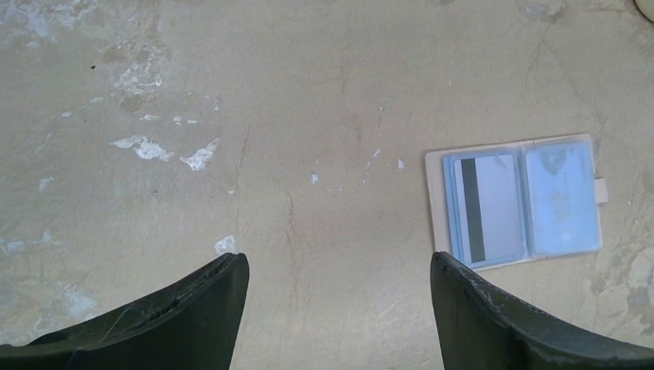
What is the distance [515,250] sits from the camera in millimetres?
331

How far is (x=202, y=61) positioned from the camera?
315 mm

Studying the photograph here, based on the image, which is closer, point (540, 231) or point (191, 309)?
point (191, 309)

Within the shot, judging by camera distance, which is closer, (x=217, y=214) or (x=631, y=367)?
(x=631, y=367)

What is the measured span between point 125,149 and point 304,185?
13.3 cm

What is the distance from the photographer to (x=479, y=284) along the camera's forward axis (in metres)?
0.105

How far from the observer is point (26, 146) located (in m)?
0.302

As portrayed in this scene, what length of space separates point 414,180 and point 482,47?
0.129 meters

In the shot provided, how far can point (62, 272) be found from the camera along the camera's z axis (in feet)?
0.993

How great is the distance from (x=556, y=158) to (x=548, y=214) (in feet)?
0.158

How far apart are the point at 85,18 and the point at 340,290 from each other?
10.83 inches

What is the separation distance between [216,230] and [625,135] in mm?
369

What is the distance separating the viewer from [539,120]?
0.344 metres

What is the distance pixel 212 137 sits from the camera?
12.40 inches

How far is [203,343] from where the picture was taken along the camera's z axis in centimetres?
10.5

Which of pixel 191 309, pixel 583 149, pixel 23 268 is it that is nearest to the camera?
pixel 191 309

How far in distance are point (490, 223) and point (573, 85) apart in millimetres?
149

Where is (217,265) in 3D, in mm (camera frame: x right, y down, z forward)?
(-33, 24, 126)

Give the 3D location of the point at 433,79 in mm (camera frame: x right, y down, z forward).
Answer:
(89, -88, 334)

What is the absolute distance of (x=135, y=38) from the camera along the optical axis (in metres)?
0.311

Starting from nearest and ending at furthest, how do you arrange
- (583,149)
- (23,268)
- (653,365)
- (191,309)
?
(653,365)
(191,309)
(23,268)
(583,149)

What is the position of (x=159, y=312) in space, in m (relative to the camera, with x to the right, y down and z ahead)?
(-0.036, 0.028, 0.090)

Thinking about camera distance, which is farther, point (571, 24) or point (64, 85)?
point (571, 24)
